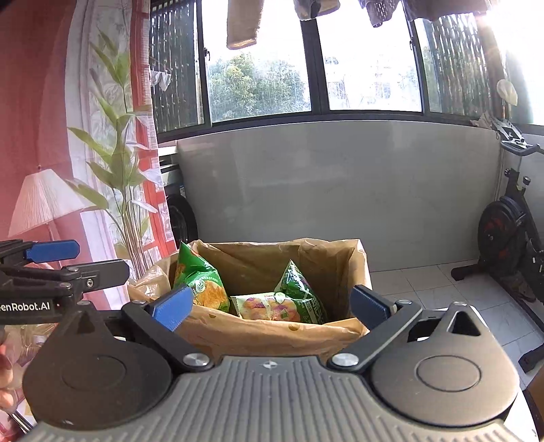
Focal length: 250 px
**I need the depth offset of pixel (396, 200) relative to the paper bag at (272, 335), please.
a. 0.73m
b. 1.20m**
b. 1.20m

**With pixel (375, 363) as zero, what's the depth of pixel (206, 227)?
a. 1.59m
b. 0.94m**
a. 1.59m

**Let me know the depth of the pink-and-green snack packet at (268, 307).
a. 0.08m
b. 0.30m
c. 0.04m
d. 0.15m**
b. 0.30m

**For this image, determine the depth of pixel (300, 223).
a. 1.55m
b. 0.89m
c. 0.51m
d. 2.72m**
a. 1.55m

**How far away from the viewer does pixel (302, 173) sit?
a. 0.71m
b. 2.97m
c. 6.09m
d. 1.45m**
d. 1.45m

